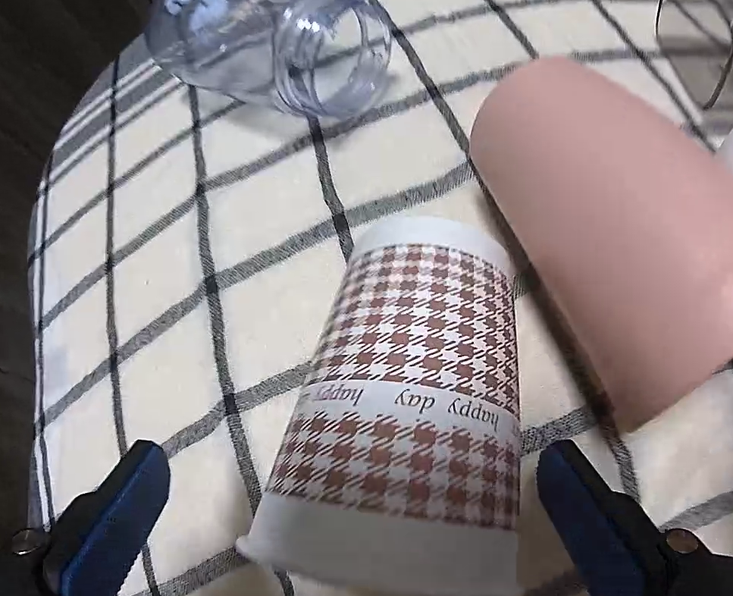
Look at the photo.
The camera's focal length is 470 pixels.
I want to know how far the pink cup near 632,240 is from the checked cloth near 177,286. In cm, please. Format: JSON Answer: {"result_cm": 17.3}
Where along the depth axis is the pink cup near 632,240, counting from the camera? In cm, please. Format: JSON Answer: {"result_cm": 9.5}
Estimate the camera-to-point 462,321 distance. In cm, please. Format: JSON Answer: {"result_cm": 10.6}
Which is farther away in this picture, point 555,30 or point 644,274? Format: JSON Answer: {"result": "point 555,30"}
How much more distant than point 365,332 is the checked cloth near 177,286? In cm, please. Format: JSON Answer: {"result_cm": 8.5}
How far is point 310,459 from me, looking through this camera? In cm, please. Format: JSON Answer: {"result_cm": 9.2}
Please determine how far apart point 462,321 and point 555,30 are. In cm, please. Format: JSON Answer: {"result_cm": 19.1}
